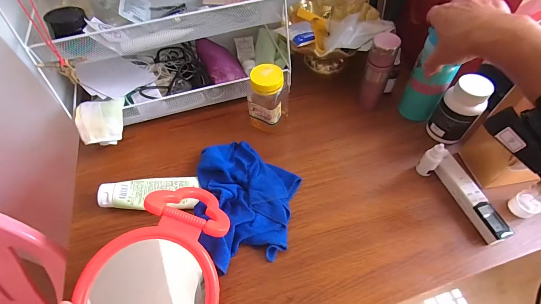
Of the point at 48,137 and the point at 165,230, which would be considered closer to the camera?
the point at 165,230

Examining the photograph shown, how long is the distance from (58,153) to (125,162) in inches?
10.58

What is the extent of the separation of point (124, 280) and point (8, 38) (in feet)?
1.29

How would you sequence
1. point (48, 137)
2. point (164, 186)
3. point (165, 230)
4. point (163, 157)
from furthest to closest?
1. point (48, 137)
2. point (163, 157)
3. point (164, 186)
4. point (165, 230)

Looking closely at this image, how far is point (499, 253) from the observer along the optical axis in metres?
0.41

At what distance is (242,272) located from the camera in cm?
40.3

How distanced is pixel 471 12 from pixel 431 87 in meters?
0.17

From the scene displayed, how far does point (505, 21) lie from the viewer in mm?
296

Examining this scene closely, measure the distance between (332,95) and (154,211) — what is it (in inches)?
16.81

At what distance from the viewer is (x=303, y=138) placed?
1.753ft

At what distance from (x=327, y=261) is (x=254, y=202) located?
0.13 m

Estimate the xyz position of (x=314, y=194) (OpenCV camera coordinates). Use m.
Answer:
(0.072, 0.068, 0.467)

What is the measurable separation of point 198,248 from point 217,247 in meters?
0.05

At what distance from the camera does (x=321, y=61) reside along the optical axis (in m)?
0.63

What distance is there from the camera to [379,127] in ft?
1.84

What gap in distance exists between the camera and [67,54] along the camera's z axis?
1.423 feet

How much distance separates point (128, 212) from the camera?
18.81 inches

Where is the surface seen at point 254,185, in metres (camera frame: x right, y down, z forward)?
(-0.024, 0.051, 0.447)

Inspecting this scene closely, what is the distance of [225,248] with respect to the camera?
399 millimetres

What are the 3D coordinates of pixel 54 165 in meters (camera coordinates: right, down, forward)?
(-0.499, 0.032, 0.668)

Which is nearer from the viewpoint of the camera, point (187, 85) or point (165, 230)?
point (165, 230)

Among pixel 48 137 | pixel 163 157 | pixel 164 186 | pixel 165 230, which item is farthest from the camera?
pixel 48 137
